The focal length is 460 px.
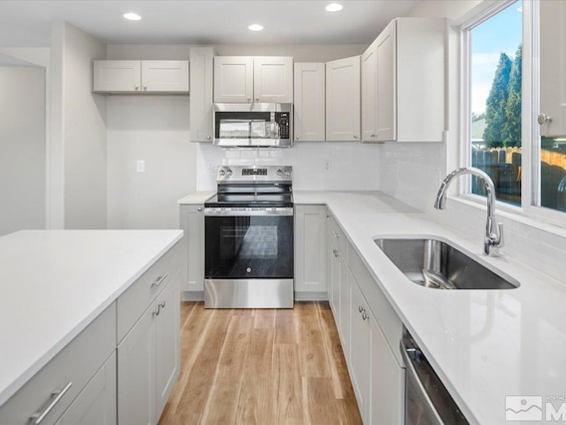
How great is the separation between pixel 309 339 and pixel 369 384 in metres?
1.43

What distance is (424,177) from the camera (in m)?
3.21

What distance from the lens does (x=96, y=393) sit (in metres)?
1.31

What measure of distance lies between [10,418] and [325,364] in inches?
86.8

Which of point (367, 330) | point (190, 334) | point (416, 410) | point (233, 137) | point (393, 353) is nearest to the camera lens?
point (416, 410)

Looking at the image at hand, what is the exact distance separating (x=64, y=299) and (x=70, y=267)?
0.38 meters

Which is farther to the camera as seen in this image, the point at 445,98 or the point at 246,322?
the point at 246,322

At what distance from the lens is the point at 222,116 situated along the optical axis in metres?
4.18

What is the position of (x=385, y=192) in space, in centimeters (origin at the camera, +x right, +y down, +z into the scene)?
(97, -19, 438)

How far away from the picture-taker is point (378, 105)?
10.9 ft

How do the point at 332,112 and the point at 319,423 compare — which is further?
the point at 332,112

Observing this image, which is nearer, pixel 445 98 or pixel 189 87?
pixel 445 98

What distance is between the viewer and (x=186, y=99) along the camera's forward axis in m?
4.71

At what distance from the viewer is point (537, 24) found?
73.3 inches

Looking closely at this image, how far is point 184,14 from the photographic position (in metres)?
3.67

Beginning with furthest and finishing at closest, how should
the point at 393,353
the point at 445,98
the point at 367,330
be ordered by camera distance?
1. the point at 445,98
2. the point at 367,330
3. the point at 393,353

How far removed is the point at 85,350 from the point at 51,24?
3.70 meters

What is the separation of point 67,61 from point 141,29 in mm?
681

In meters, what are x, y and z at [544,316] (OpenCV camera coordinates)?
(0.68, 0.27, 1.20)

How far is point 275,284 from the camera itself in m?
3.94

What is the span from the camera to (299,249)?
398 centimetres

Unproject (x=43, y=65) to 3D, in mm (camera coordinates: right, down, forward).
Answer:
(-2838, -1742, 5544)

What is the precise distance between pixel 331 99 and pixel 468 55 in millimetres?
1698
